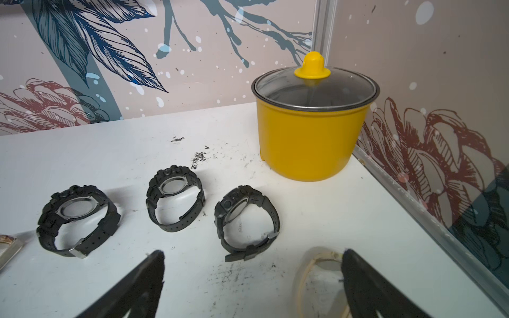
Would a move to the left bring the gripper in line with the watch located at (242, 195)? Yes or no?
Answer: yes
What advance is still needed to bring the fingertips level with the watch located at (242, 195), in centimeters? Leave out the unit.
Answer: 10.4
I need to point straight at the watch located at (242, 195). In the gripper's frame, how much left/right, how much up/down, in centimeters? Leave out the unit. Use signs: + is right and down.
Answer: [-1.3, 4.2]
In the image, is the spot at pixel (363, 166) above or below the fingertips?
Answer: above
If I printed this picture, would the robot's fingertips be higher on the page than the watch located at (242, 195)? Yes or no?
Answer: no
